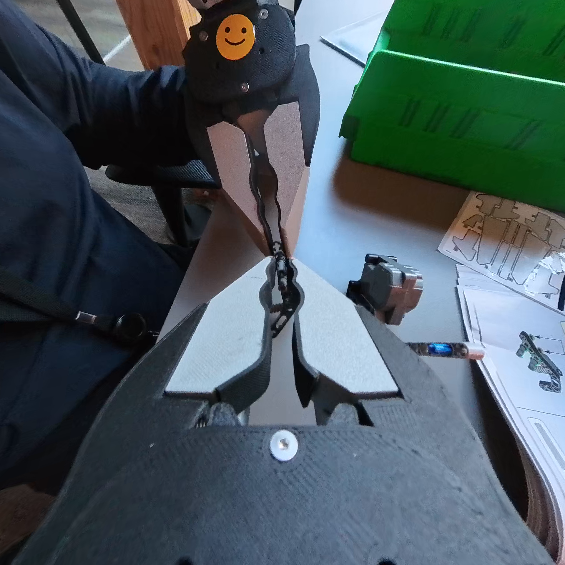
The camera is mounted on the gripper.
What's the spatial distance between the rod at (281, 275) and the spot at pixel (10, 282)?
My estimate is 19.2 centimeters.

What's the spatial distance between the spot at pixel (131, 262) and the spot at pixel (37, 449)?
My estimate is 18.0 centimeters.

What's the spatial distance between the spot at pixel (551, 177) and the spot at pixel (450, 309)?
My estimate is 16.0 centimeters.

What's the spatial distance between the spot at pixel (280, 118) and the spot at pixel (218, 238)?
My estimate is 11.7 centimeters.

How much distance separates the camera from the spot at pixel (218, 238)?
Around 23.1 centimeters.

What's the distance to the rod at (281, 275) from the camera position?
The camera is 14.4 centimeters from the rod at (281, 275).

